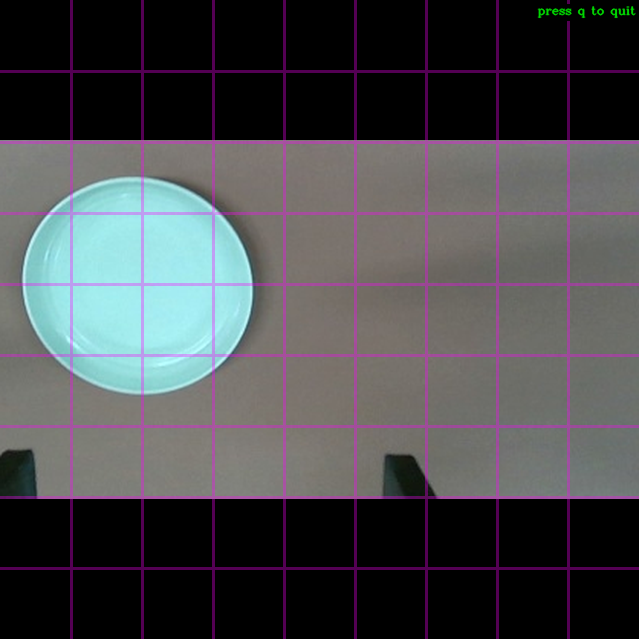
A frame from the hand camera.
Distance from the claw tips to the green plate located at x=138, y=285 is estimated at 384mm.
